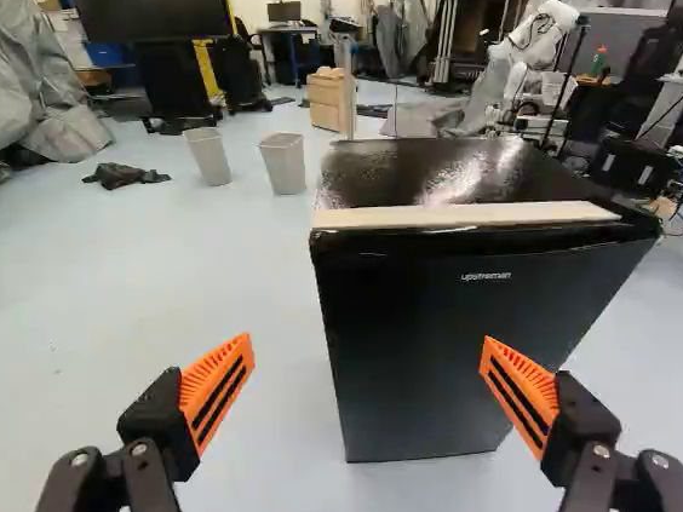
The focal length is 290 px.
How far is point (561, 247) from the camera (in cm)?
38.8
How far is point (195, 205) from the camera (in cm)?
212.2
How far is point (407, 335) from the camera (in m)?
0.488
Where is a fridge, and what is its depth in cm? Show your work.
Pixel: (454, 327)
Endpoints: (320, 302), (615, 293)
Apparent size = sqrt((615 - 320)^2 + (302 - 293)^2) = 295 px
True size ≈ 46.1 cm
Depth = focal length * true size / apparent size = 290 * 46.1 / 295 = 45.3 cm
